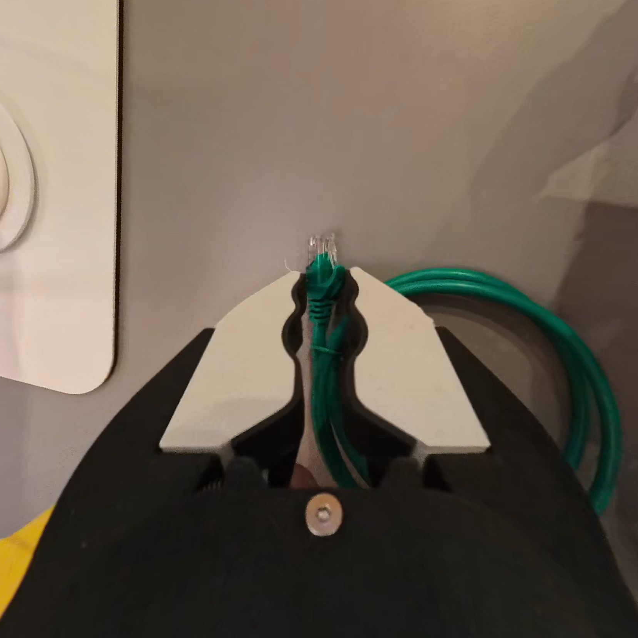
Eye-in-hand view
distance from camera to pixel column 404, row 29?
Answer:
Approx. 11.4cm.
Which is farther from the spot the photo was taken from, pixel column 455, row 307 or pixel column 80, row 361?
Answer:
Pixel column 80, row 361.
the camera and pixel column 297, row 16 more than 20cm apart? (yes/no)
Answer:
No.
Find the distance between pixel column 314, row 321 and pixel column 455, row 307.
Answer:
Approx. 6.4cm.
Estimate the distance that separates pixel column 404, row 29 and pixel column 560, row 62.
Answer:
Approx. 6.0cm.
Does pixel column 104, row 403 appear closer to the camera than pixel column 560, row 62 in this picture? (yes/no)
Answer:
No.
